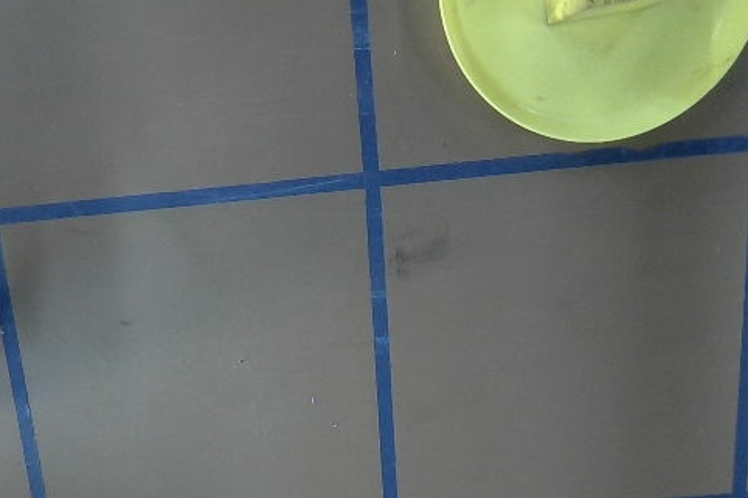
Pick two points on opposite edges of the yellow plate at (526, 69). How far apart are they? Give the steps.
True size ≈ 16.5 cm
Edge pixels: (452, 51), (741, 51)
Apparent size = 741 − 452 = 289 px
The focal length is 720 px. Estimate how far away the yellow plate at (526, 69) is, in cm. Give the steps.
Distance from the camera = focal length × true size / apparent size = 720 × 16.5 / 289 = 41.1 cm
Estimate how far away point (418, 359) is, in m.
0.477
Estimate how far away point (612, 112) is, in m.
0.430
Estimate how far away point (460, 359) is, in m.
0.476
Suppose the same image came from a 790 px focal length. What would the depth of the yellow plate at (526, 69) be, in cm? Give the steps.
Distance from the camera = focal length × true size / apparent size = 790 × 16.5 / 289 = 45.1 cm
